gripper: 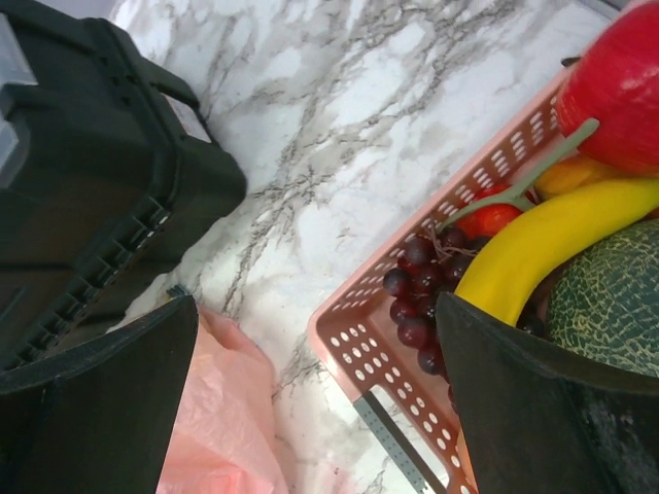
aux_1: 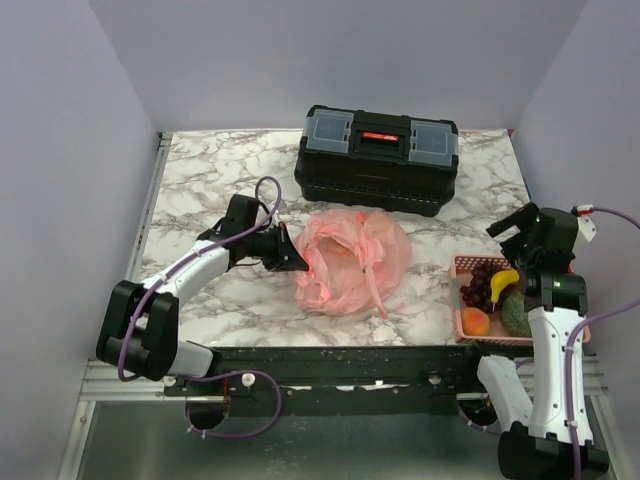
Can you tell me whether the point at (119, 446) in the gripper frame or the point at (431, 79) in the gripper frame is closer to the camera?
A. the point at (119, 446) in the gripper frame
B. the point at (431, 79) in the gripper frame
A.
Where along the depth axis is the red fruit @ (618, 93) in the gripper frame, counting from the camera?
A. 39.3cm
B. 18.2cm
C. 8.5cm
B.
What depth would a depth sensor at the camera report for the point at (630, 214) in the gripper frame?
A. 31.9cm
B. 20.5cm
B.
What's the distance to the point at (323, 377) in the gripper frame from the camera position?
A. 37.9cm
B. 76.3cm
A.
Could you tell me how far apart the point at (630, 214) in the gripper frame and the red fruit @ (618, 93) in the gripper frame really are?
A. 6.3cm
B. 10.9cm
A.
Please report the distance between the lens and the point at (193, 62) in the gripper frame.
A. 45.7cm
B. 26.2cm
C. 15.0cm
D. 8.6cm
A.
